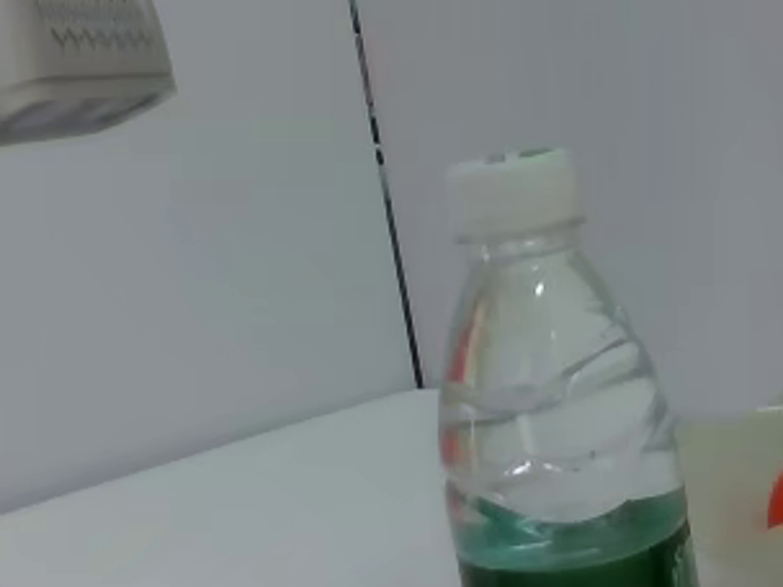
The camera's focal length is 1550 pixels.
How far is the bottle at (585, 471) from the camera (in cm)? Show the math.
True span: about 5.8 cm
Edge pixels: (446, 493), (675, 457)
Apparent span = sqrt((675 - 446)^2 + (493 - 457)^2) = 232 px
Distance from the camera = focal length * true span / apparent span = 1550 * 5.8 / 232 = 38.8 cm
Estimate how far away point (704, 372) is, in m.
0.786
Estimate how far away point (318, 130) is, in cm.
96.9
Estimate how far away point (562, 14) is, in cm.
82.2
